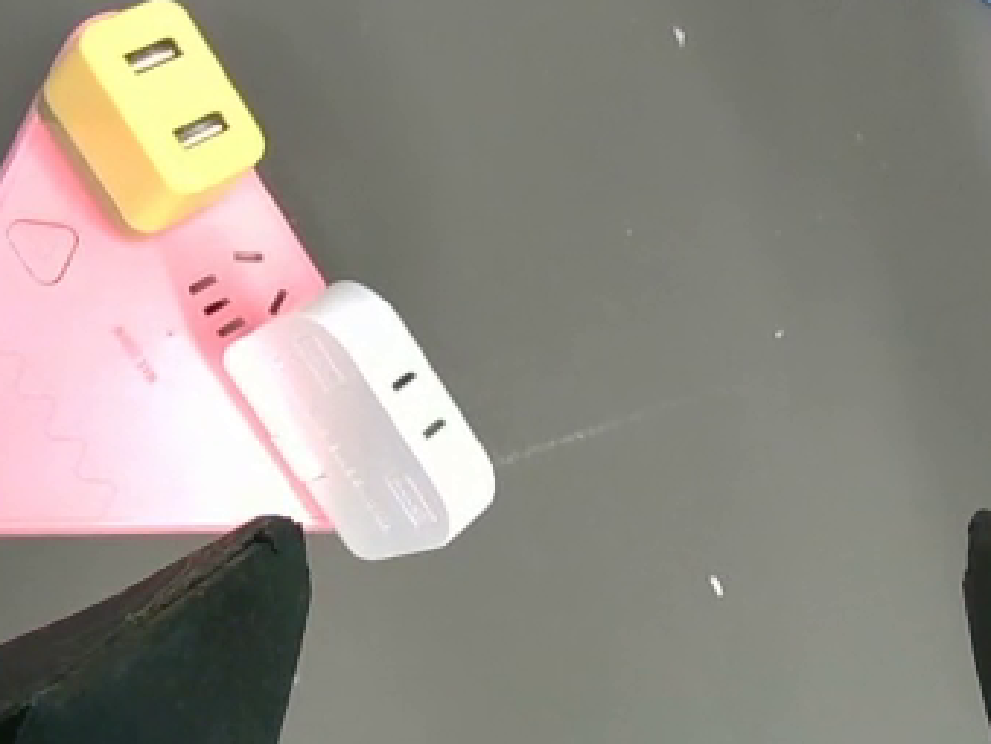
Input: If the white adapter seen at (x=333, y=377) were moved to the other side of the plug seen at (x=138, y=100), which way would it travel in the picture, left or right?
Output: Left
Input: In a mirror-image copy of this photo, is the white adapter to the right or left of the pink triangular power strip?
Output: Left
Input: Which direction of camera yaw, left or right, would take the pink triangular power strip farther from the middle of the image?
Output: Right
